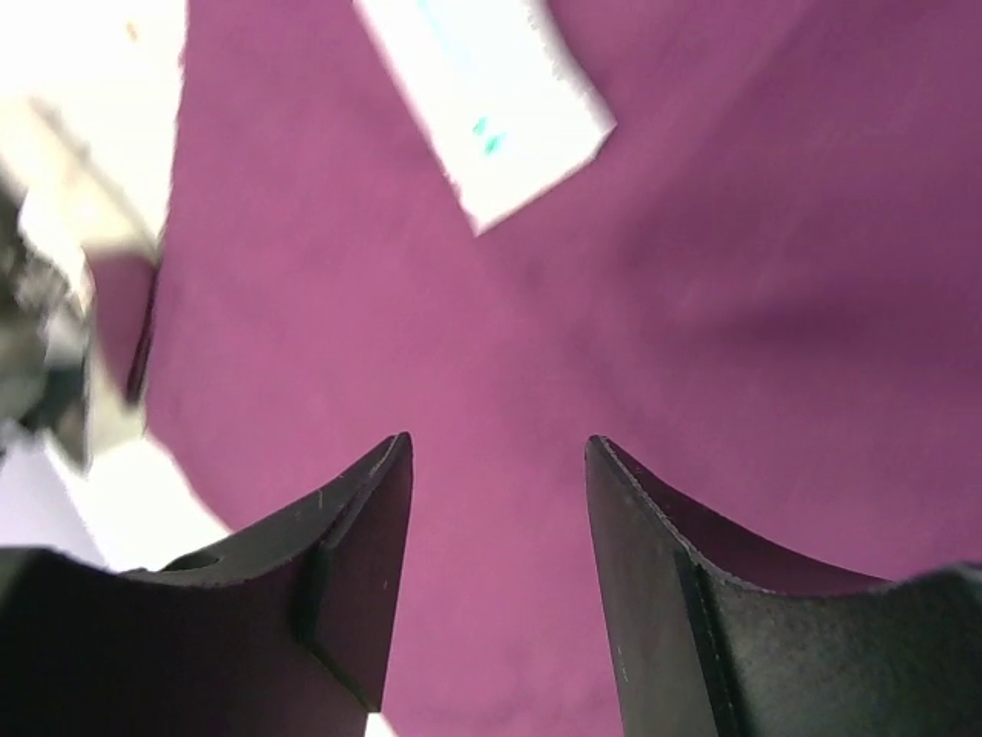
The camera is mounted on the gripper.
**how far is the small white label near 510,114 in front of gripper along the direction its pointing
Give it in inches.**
3.4 inches.

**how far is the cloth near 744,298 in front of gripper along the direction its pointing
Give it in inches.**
1.4 inches.

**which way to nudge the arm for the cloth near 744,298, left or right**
Right.

